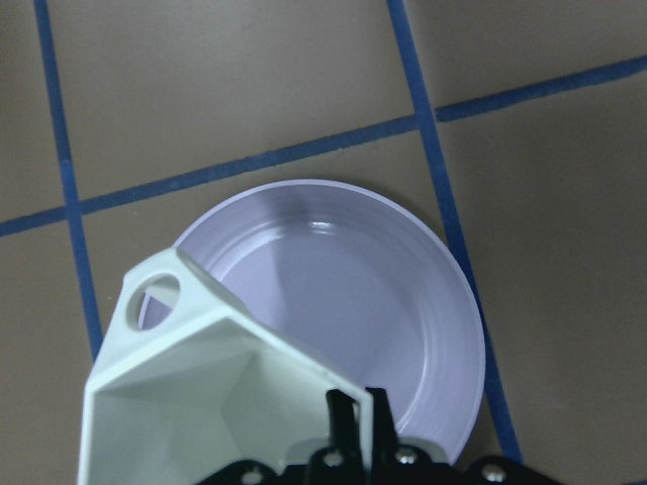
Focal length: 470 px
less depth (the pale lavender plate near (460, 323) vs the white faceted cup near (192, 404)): the white faceted cup
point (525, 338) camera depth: 0.27 meters
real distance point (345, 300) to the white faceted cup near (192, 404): 0.13 meters
